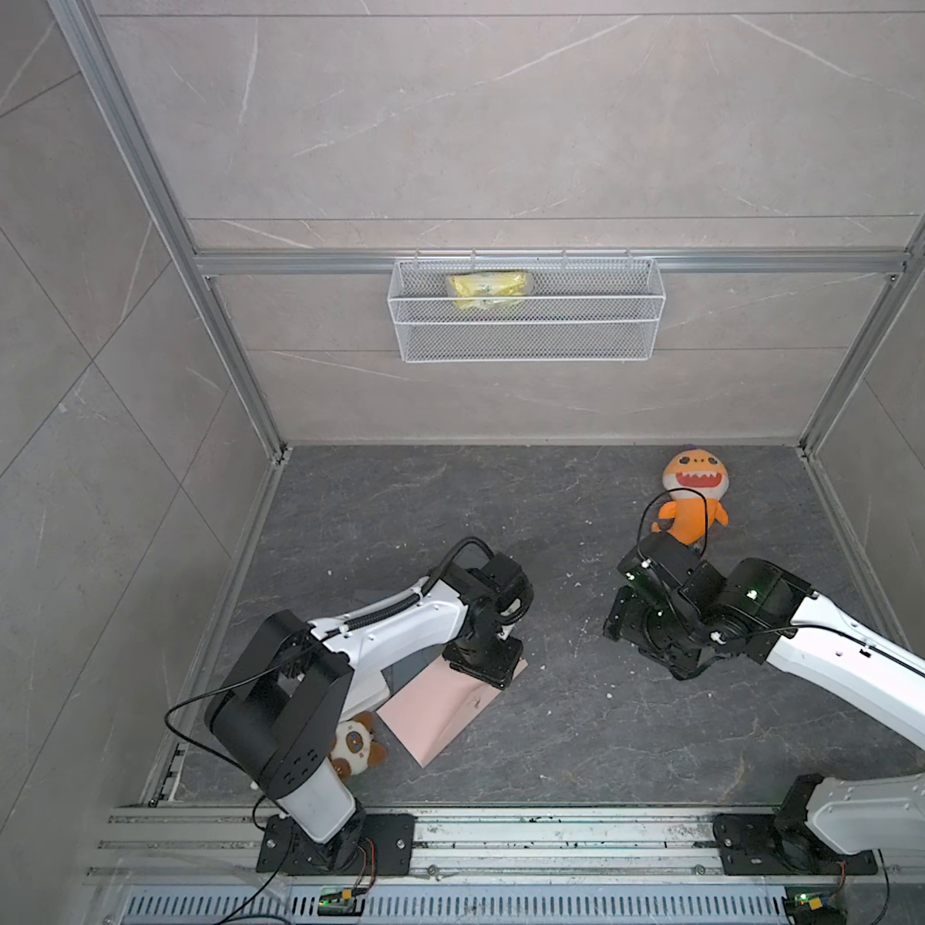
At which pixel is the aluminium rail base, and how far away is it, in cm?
(149, 866), 74.7 cm
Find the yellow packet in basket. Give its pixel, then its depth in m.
(491, 292), 0.853 m
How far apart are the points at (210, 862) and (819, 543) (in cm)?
110.8
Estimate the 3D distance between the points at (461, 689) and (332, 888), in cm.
29.7
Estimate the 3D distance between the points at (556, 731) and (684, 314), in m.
0.751
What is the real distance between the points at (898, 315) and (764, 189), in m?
0.361
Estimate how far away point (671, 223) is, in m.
0.904
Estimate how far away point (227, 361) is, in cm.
106.4
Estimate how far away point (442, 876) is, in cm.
73.5
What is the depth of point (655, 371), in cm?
112.9
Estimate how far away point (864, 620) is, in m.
0.972
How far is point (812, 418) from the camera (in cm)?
121.9
